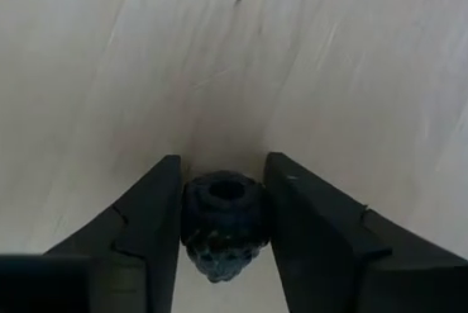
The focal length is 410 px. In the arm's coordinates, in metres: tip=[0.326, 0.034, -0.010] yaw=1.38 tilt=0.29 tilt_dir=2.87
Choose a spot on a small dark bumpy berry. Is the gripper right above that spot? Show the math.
Small dark bumpy berry: pixel (221, 222)
Where the gripper would land: (212, 174)
Gap right in the image ≈ -0.001 m
Gap up in the image ≈ -0.004 m
Image right, in the arm's axes = (cos(yaw), sin(yaw)) = (cos(1.38), sin(1.38)) = (0.190, 0.982)
Image up, in the arm's axes = (-sin(yaw), cos(yaw)) = (-0.982, 0.190)
Move = gap right × image right + gap up × image up = -0.001 × (0.190, 0.982) + (-0.004) × (-0.982, 0.190) = (0.004, -0.002) m
Goal = tip + move = (0.326, 0.034) + (0.004, -0.002) = (0.330, 0.032) m
Length of the move = √(0.004² + (-0.002)²) = 0.004 m
Lined up (within 0.02 m)? 0.004 < 0.02, so yes
